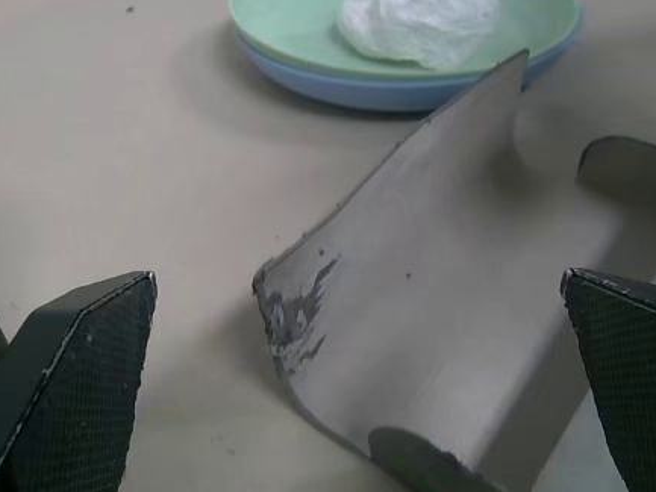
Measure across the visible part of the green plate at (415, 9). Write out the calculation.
Actual span: about 18.4 cm
Opposite edges: (231, 9), (579, 9)
Span in the image = 579 - 231 = 348 px
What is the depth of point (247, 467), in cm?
15.5
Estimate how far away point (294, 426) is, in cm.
16.3
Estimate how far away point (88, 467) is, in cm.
7.3
